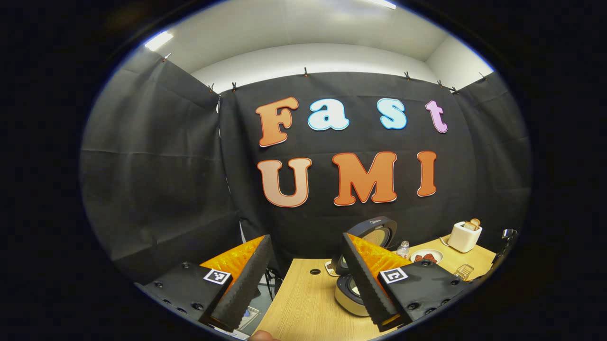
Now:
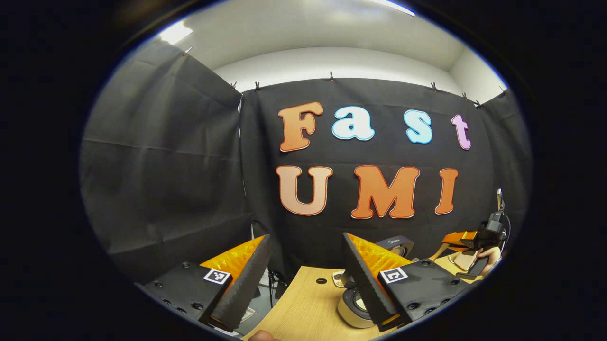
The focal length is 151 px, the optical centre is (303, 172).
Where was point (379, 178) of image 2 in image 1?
[357, 164]
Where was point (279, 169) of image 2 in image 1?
[260, 164]
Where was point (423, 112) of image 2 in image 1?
[396, 100]
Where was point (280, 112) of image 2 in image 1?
[257, 110]
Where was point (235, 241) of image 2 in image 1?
[225, 239]
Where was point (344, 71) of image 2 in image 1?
[318, 66]
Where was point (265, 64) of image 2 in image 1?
[241, 64]
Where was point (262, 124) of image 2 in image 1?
[241, 122]
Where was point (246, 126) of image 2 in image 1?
[226, 125]
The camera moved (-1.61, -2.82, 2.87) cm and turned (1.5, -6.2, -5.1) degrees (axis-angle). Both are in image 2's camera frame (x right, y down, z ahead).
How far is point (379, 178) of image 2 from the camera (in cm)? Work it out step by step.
In image 1: (357, 164)
Lens distortion: too large to triangulate
Estimated depth ≈ 67.7 cm
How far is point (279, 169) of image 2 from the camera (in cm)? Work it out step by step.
In image 1: (260, 164)
Lens distortion: small
Without the rotation = (260, 164) rotated by (-1.5, 6.2, 5.1) degrees = (278, 165)
Shift in y = 165 - 169 = -4 px, too small to triangulate
Estimated depth ≈ 85.3 cm
